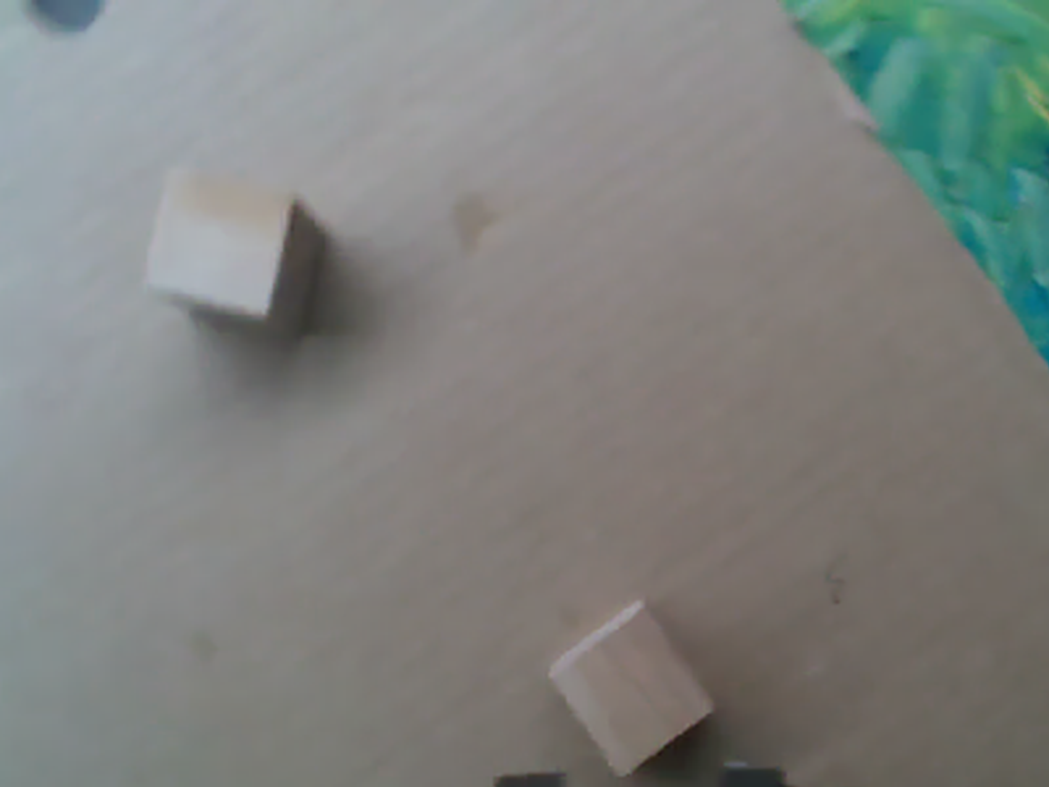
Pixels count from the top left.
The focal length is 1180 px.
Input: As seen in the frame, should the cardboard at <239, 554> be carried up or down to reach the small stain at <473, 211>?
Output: up
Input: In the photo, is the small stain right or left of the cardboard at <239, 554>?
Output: right
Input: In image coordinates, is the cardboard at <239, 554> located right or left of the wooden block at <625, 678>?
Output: left
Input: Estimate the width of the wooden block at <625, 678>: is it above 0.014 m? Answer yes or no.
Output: yes
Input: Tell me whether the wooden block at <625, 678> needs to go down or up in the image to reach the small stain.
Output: up
